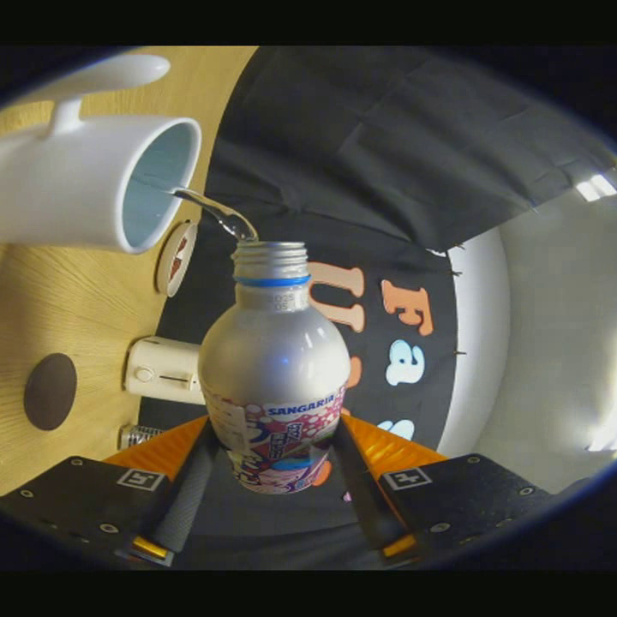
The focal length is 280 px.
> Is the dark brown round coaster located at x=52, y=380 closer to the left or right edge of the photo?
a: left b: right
a
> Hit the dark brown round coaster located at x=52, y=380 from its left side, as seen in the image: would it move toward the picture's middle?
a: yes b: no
a
